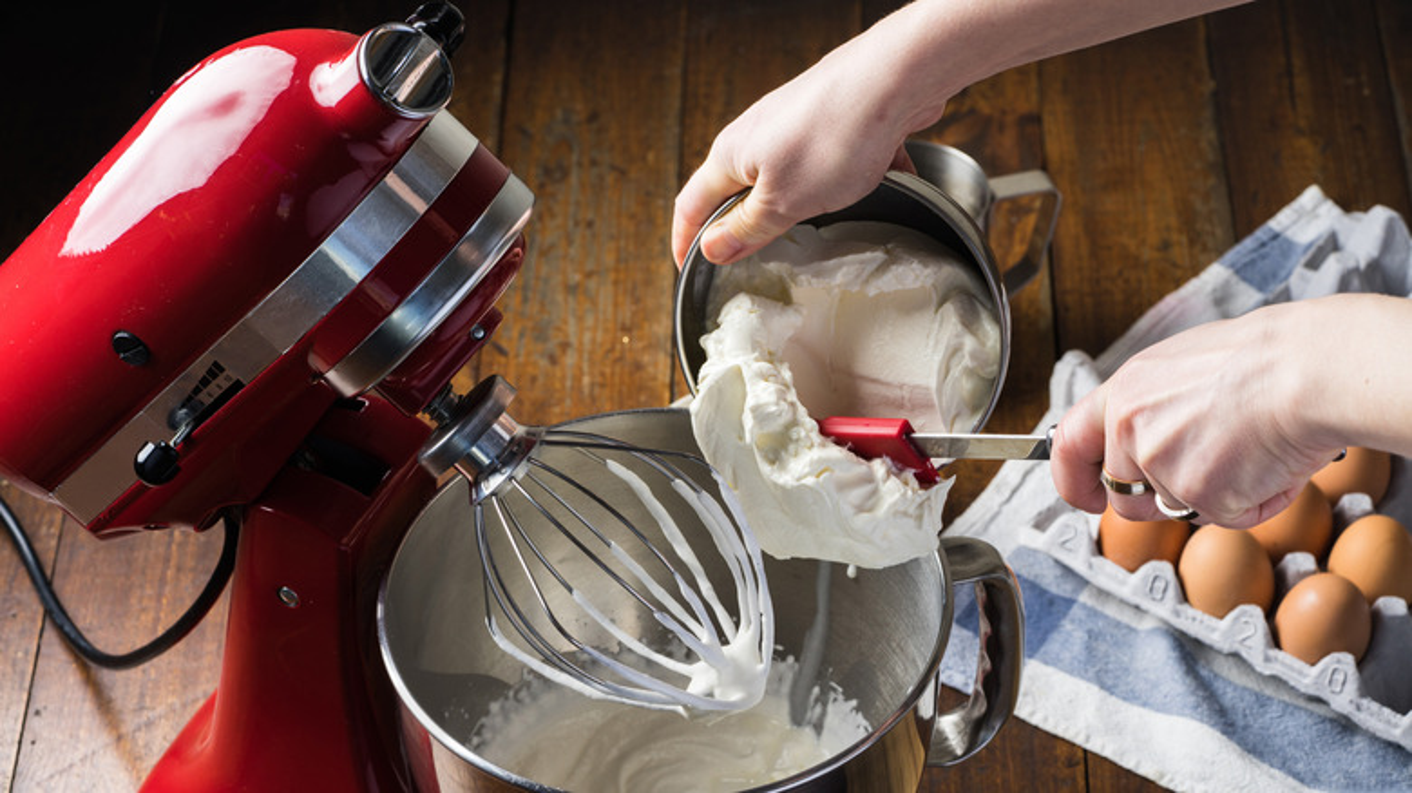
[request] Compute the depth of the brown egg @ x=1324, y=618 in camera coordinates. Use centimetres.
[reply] 111.8 centimetres
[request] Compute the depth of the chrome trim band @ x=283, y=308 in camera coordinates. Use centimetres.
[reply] 88.1 centimetres
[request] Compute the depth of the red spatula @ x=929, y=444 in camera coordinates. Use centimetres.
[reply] 94.1 centimetres
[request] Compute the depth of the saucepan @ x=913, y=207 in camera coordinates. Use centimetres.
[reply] 102.4 centimetres
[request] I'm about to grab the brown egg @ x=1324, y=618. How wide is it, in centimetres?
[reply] 4.3 centimetres
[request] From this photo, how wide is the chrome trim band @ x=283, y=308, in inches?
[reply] 0.8 inches
